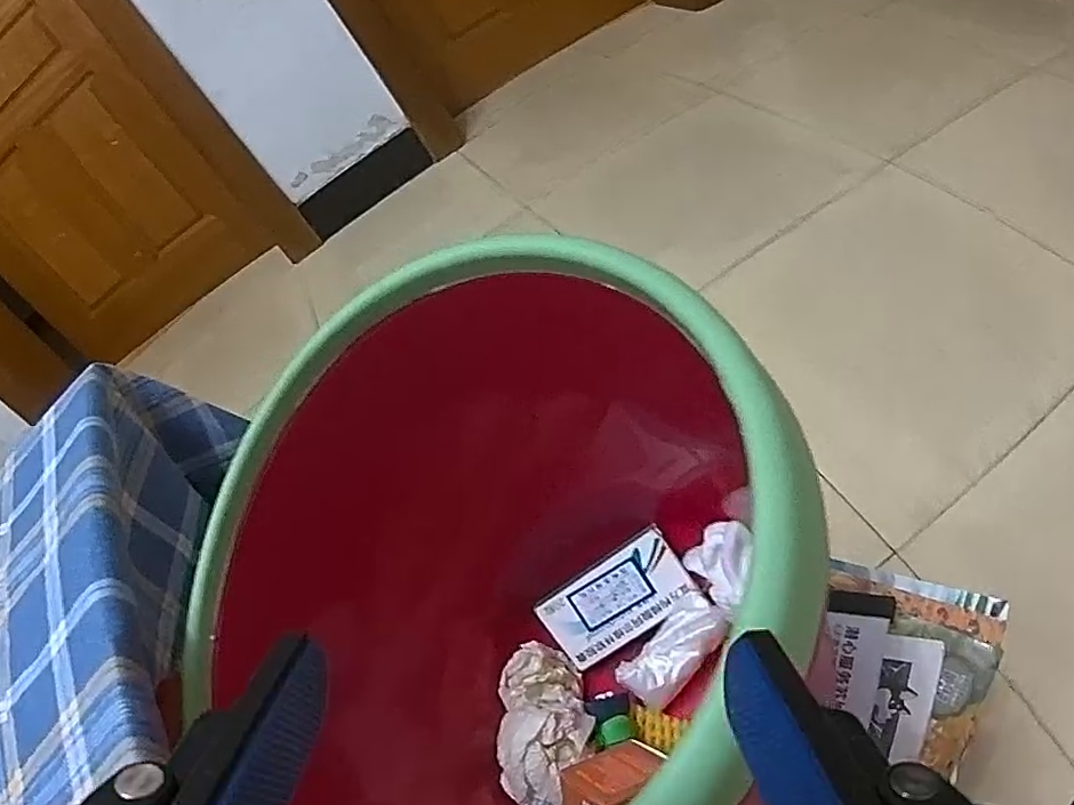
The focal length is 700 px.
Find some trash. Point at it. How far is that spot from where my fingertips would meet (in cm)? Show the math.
Where the fingertips would meet: pixel (528, 655), depth: about 12.9 cm
Trash: pixel (548, 726), depth: about 35.6 cm
Ahead = object depth - fingertip depth = 35.6 - 12.9 = 22.7 cm
Right of the fingertips: about 1.3 cm
Down from the fingertips: about 10.4 cm
Total distance = sqrt(ahead^2 + right^2 + down^2) = sqrt(22.7^2 + 1.3^2 + 10.4^2) = 25.0 cm
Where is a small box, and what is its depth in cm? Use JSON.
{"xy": [606, 778], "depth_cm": 32.0}
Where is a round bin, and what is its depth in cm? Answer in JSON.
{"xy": [522, 402], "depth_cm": 31.7}
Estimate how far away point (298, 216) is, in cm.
162.8
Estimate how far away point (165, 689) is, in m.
0.226
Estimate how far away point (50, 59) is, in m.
1.275
